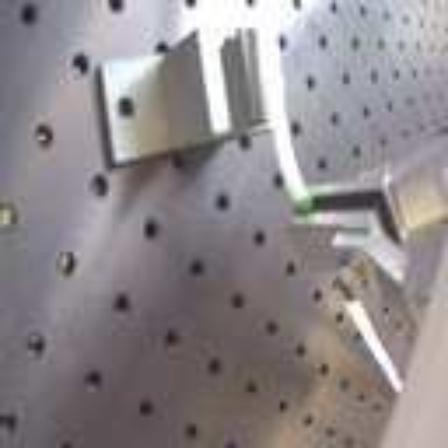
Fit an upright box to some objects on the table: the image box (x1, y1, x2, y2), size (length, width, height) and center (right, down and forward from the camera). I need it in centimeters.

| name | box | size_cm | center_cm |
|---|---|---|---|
| metal angle bracket | [102, 28, 270, 164] | [5.3, 3.0, 2.9] | [-1.5, -3.6, 13.3] |

